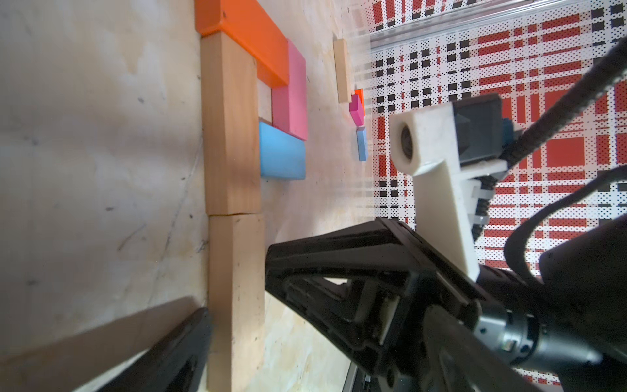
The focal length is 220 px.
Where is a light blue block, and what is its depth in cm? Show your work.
Location: (281, 149)
Edges: (282, 131), (282, 178)
Span in pixels = 178 - 131 = 47 px
Physical span ≈ 2.8 cm
Distance = focal length · physical span / span in pixels = 220 · 2.8 / 47 = 13.1 cm
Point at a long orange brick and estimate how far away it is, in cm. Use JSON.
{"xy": [240, 18], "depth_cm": 10.3}
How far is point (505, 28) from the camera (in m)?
0.60
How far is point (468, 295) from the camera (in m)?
0.11
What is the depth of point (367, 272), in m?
0.12
